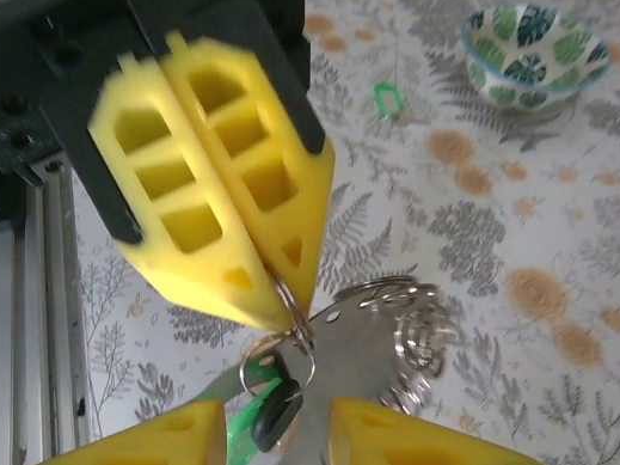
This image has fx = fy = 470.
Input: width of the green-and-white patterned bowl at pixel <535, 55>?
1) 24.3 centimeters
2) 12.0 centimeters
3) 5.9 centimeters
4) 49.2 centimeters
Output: 2)
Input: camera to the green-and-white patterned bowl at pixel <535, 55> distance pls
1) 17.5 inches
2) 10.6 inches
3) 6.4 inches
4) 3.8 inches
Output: 1)
